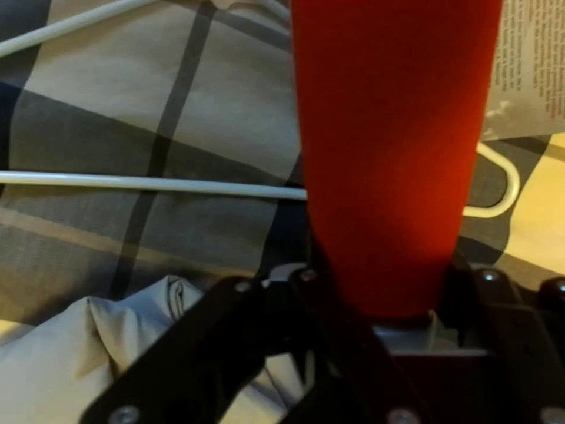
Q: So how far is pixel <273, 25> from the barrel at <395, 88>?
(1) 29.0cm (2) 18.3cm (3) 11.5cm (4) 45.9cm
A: (2) 18.3cm
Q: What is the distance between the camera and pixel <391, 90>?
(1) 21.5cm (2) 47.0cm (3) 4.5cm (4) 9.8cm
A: (4) 9.8cm
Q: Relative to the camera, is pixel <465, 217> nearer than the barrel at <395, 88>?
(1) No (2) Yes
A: (1) No
